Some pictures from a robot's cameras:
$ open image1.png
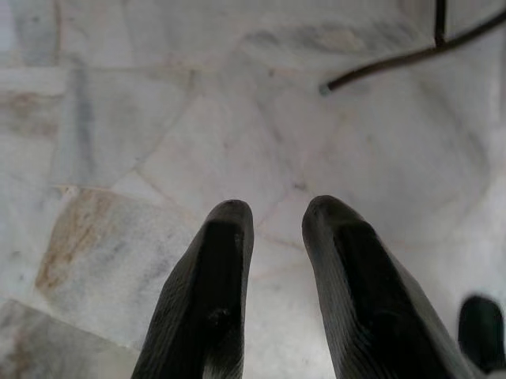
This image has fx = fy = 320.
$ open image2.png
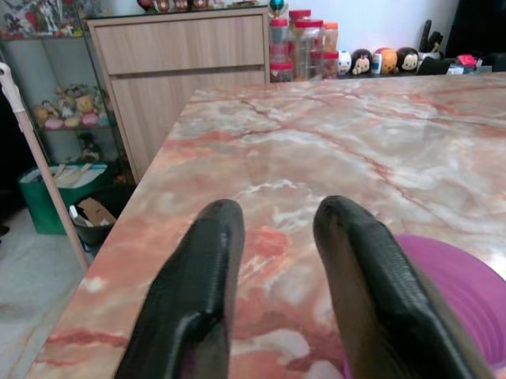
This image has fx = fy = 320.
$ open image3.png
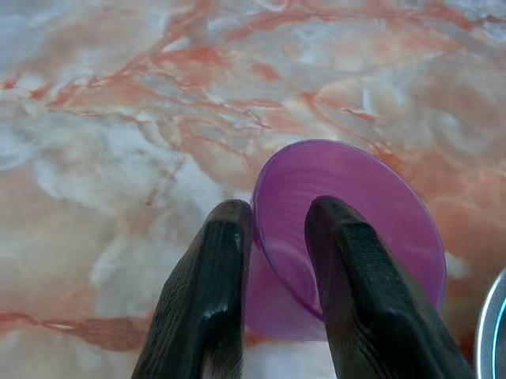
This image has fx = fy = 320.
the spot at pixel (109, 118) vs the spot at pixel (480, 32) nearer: The spot at pixel (109, 118)
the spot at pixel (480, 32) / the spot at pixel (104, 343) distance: 482 mm
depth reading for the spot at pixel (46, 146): 222 mm
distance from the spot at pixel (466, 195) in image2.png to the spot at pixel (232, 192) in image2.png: 267 mm
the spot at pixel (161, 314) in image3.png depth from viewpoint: 61 mm
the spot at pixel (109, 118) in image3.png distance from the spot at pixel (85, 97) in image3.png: 31 mm
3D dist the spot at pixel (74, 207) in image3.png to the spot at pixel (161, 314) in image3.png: 170 mm
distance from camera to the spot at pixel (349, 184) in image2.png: 392 mm
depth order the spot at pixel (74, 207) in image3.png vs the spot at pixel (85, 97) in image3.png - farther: The spot at pixel (85, 97) in image3.png
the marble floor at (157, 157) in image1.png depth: 800 mm
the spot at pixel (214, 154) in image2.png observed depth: 484 mm
